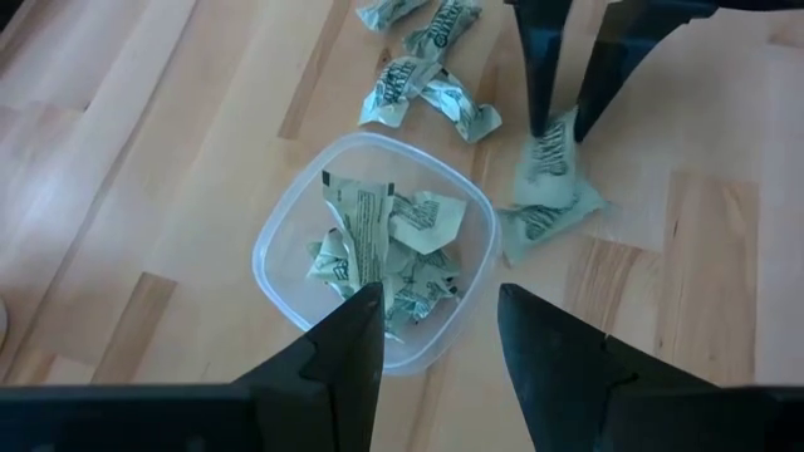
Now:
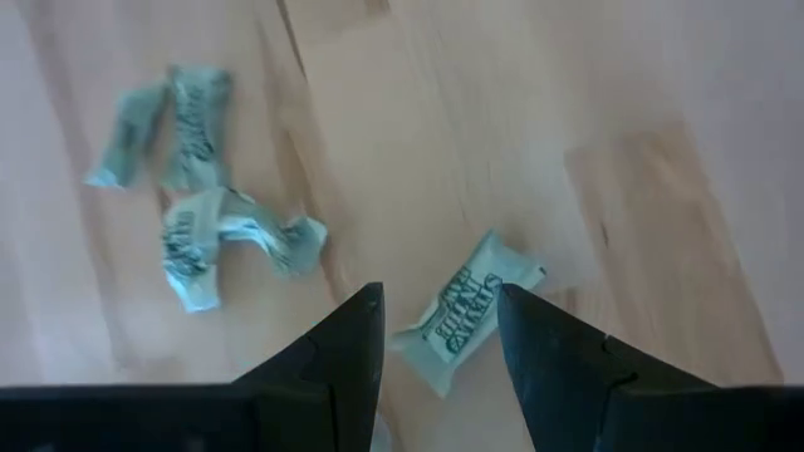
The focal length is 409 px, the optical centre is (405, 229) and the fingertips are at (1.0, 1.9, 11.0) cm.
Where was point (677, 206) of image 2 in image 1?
[730, 235]
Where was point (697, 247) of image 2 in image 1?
[732, 266]
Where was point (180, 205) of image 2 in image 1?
[408, 58]
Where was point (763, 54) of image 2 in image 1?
out of view
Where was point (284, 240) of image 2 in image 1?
[474, 112]
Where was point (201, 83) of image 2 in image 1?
[464, 4]
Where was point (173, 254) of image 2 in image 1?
[388, 80]
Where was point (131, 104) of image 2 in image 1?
out of view
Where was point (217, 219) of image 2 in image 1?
[430, 78]
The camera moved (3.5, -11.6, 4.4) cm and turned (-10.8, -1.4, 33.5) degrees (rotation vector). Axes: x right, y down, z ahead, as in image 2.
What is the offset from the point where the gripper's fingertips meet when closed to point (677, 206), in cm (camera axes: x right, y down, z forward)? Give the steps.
Same point in image 1: (730, 235)
Lens distortion: small
Corrected for the turn = (730, 235) rotated by (10.8, 1.4, -33.5) degrees = (688, -39)
Parallax in y = -39 - 206 = -245 px
Pixels from centre = -39 - 229 = -268 px
Depth = (focal length * move down - pixels from centre * move ahead) / parallax = (409 * (-11.6) - (-268) * 4.4) / (-245) = (-4744.4 - (-1179.2)) / (-245) = -3565.2 / (-245) = 14.6 cm
Right of the camera: about 9.9 cm
Down from the camera: about -0.8 cm
Offset = (right, down, depth) - fingertips = (9.9, -0.8, 14.6) - (1.0, 1.9, 11.0) = (8.9, -2.7, 3.6) cm
Between the fingers? no
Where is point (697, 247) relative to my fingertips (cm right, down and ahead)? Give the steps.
Same point in image 1: (732, 266)
Lens distortion: small
Corrected for the turn = (732, 266) rotated by (10.8, 1.4, -33.5) degrees = (705, -10)
Parallax in y = -10 - 247 = -257 px
Pixels from centre = -10 - 229 = -239 px
Depth = (focal length * move down - pixels from centre * move ahead) / parallax = (409 * (-11.6) - (-239) * 4.4) / (-257) = (-4744.4 - (-1051.6)) / (-257) = -3692.8 / (-257) = 14.4 cm
Right of the camera = (x - centre x) * depth / focal length = (697 - 405) * 14.4 / 409 = 10.3 cm
Down from the camera = (y - centre y) * depth / focal length = (247 - 229) * 14.4 / 409 = 0.6 cm
Offset = (right, down, depth) - fingertips = (10.3, 0.6, 14.4) - (1.0, 1.9, 11.0) = (9.3, -1.3, 3.4) cm
Between the fingers? no
